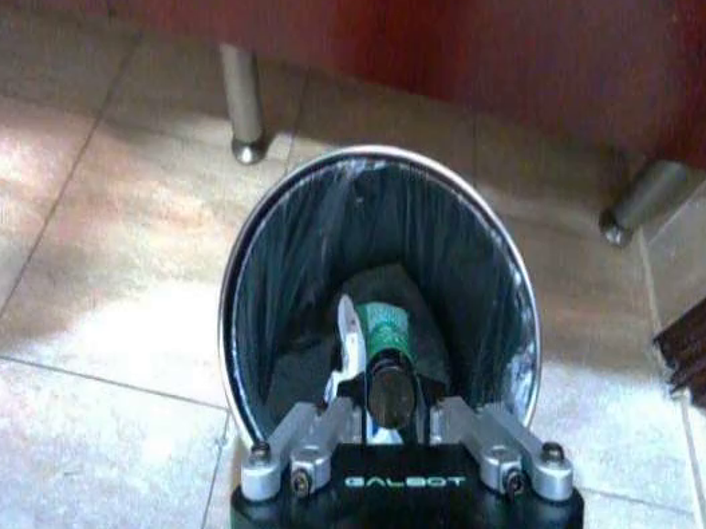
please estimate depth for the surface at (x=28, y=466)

51.9 cm

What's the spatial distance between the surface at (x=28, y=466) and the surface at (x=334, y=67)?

49.7 cm

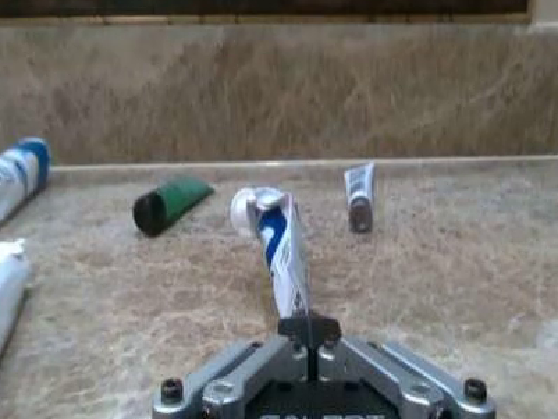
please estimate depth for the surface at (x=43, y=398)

25.3 cm

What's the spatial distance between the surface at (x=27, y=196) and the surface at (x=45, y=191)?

2.6 cm

